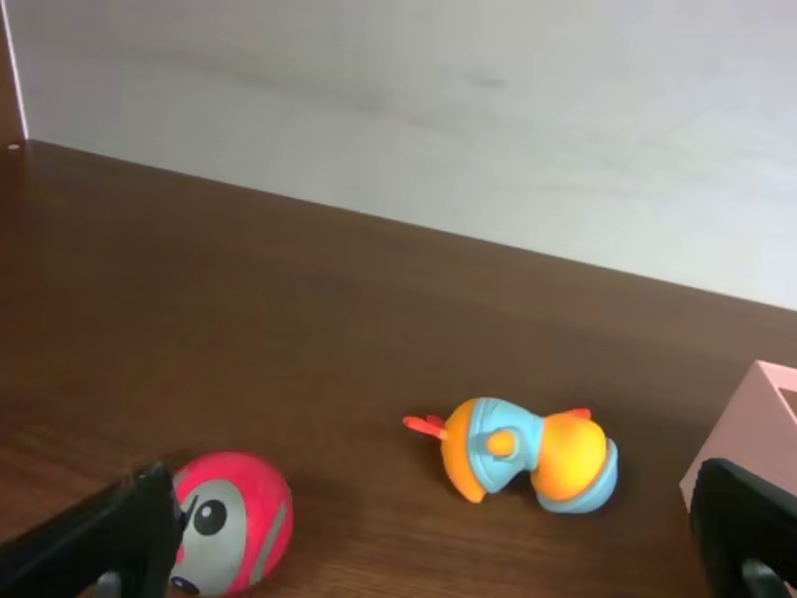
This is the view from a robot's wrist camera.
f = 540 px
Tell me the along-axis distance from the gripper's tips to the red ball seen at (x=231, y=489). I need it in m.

about 0.090 meters

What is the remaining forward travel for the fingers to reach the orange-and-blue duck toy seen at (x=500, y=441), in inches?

about 5.9 inches

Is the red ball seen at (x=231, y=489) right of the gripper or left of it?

left

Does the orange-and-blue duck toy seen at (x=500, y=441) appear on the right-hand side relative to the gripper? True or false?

true

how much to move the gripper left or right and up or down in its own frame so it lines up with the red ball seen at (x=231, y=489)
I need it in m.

left 0.084 meters; down 0.092 meters

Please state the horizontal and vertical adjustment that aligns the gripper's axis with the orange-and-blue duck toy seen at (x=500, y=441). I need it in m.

right 0.031 meters; down 0.118 meters

